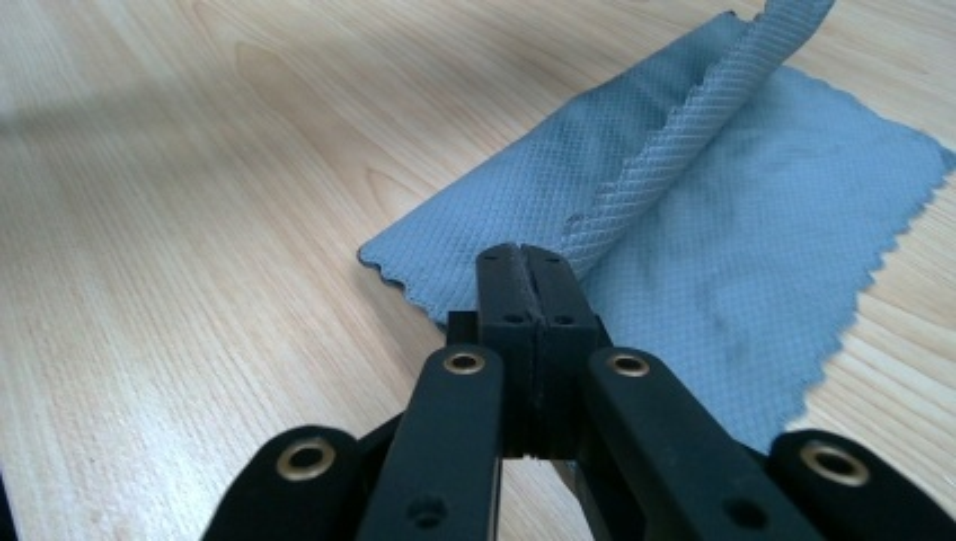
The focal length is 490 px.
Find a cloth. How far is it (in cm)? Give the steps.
Position in the image: (722, 188)
Endpoints: (571, 101), (803, 388)
Apparent span = sqrt((803 - 571)^2 + (388 - 101)^2) = 369 px
Physical span ≈ 14.7 cm
Depth = focal length * physical span / apparent span = 490 * 14.7 / 369 = 19.5 cm
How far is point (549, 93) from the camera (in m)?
0.242
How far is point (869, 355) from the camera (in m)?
0.159
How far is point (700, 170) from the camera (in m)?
0.209
